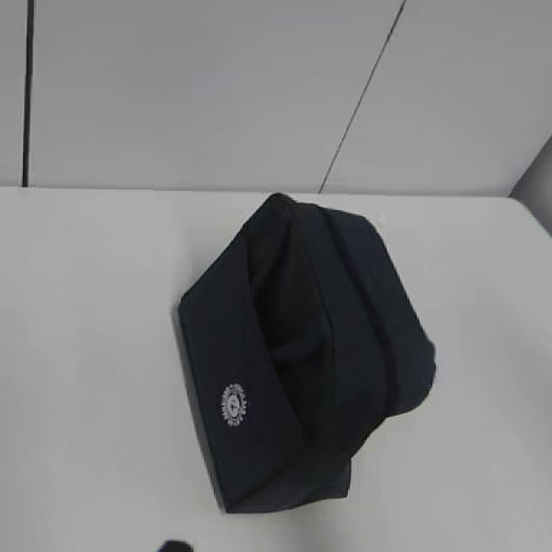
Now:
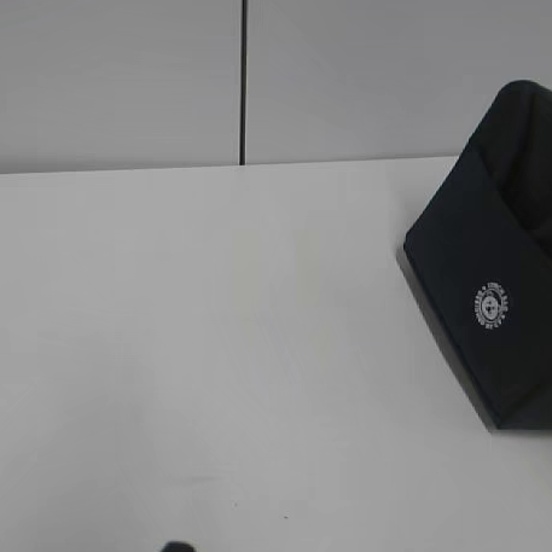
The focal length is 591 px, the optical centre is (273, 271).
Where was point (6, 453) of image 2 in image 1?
out of view
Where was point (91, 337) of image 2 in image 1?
out of view
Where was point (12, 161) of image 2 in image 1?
out of view
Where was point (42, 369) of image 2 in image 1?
out of view
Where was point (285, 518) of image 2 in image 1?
out of view
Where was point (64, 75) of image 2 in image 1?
out of view
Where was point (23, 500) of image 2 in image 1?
out of view
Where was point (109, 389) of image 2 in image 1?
out of view
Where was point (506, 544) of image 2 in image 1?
out of view
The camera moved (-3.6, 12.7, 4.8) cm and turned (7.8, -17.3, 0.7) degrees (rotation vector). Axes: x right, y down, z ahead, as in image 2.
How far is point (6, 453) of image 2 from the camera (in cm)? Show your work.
Match in image 1: out of view, so can't triangulate
Estimated depth: about 35.9 cm
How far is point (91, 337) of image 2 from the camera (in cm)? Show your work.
Match in image 1: out of view, so can't triangulate
Estimated depth: about 42.1 cm
